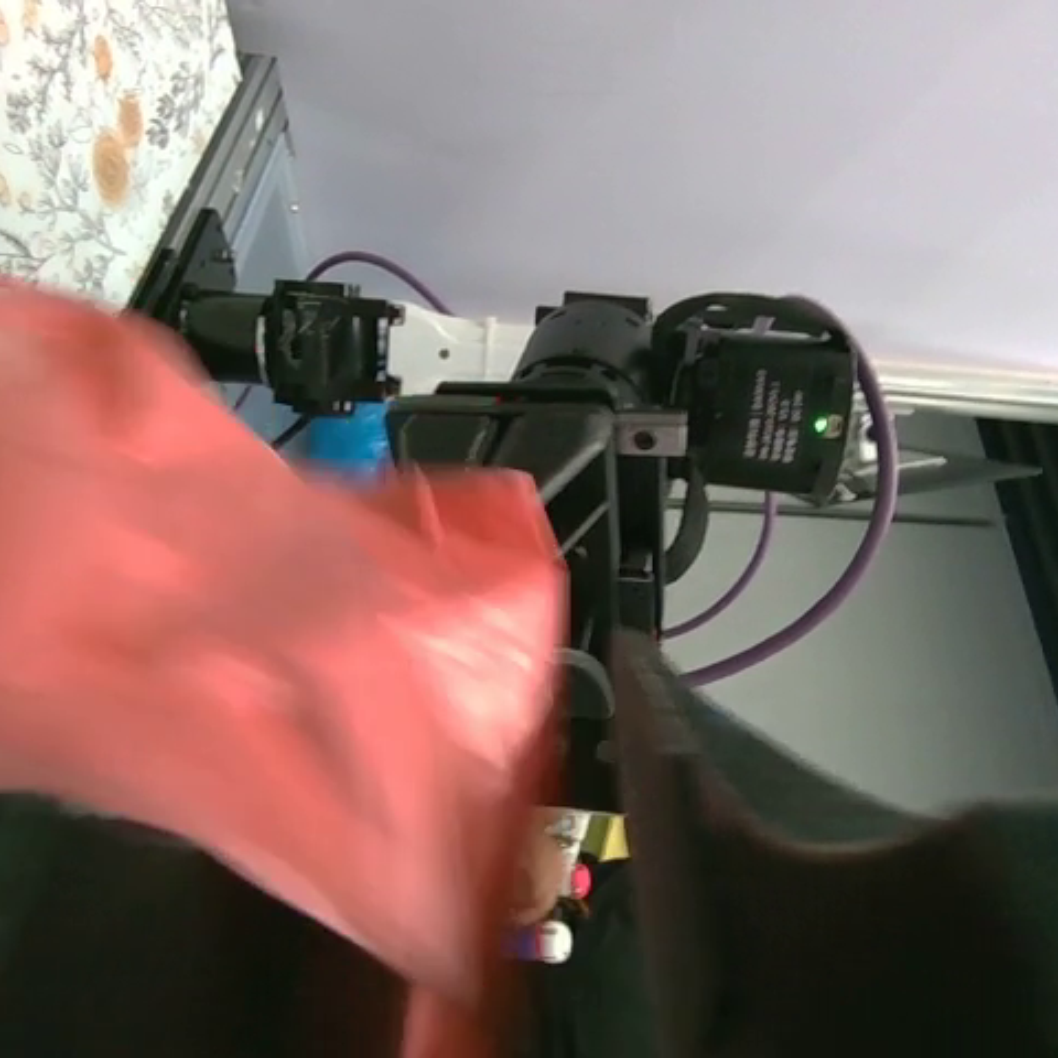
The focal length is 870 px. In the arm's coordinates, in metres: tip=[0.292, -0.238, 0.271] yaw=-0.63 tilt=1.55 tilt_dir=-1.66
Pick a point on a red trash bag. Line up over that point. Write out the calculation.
Red trash bag: at (80, 684)
Where the gripper would land: left of the image
Gap right in the image ~ 0.026 m
Gap up in the image ~ 0.063 m
Image right, in the arm's axes = (cos(yaw), sin(yaw)) = (cos(-0.63), sin(-0.63)) = (0.808, -0.589)
Image up, in the arm's axes = (-sin(yaw), cos(yaw)) = (0.589, 0.808)
Move = gap right * image right + gap up * image up = 0.026 * (0.808, -0.589) + 0.063 * (0.589, 0.808) = (0.058, 0.036) m
Target = tip + move = (0.292, -0.238) + (0.058, 0.036) = (0.350, -0.202) m
Distance to move = sqrt(0.058**2 + 0.036**2) = 0.068 m
Already lined up (within 0.02 m)? 0.068 >= 0.02, so no
